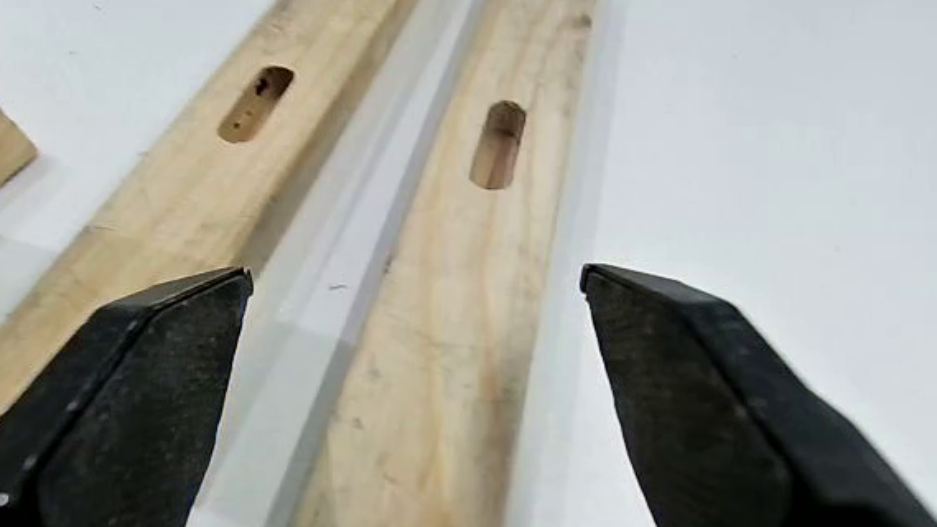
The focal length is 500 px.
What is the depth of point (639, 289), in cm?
7.8
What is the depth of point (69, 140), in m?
0.154
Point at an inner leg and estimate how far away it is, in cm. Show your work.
Location: (228, 172)
Opposite edges: (137, 164), (249, 258)
Apparent size = sqrt((249 - 137)**2 + (258 - 164)**2) = 146 px
Actual size ~ 3.8 cm
Distance from the camera = focal length * actual size / apparent size = 500 * 3.8 / 146 = 13.0 cm
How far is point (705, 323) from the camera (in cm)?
6.5
